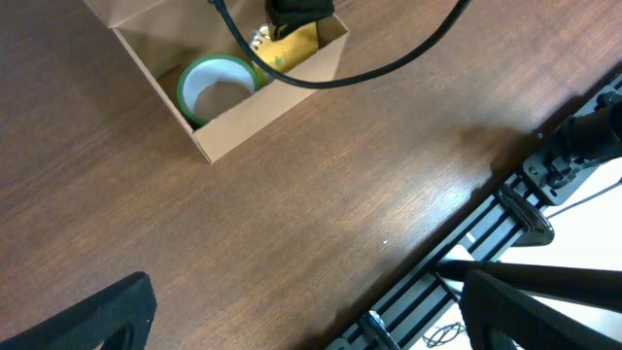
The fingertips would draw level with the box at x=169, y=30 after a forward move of 31 centimeters.
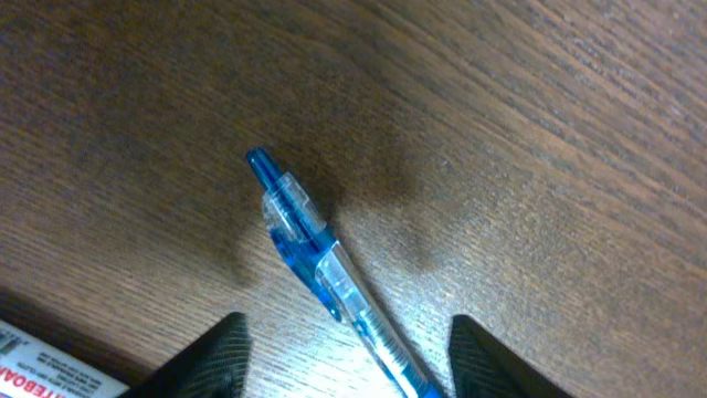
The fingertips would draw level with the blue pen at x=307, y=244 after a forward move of 1 centimeter.
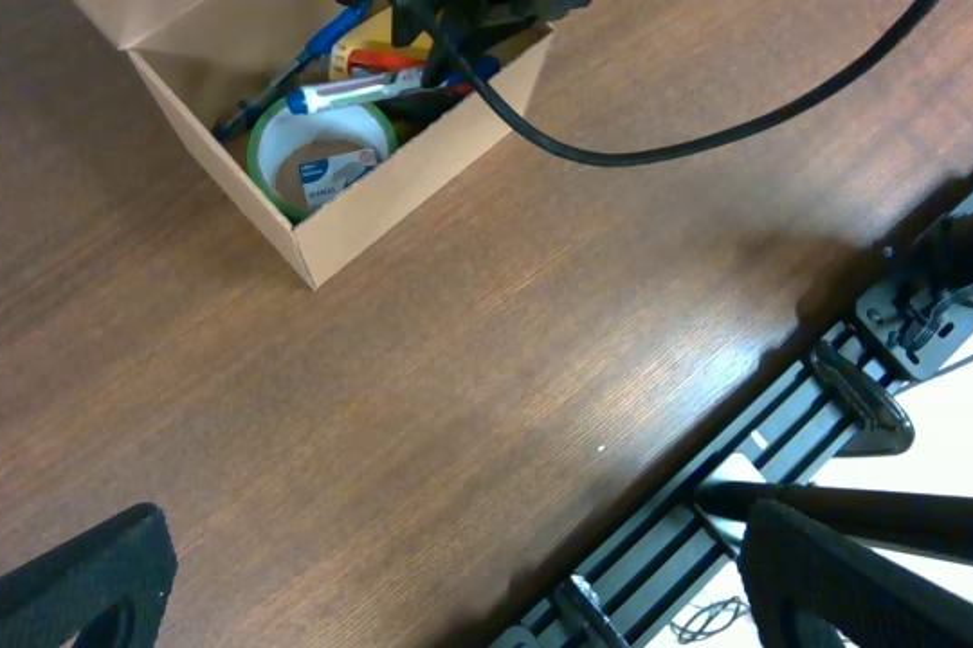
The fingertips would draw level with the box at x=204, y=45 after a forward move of 30 centimeters.
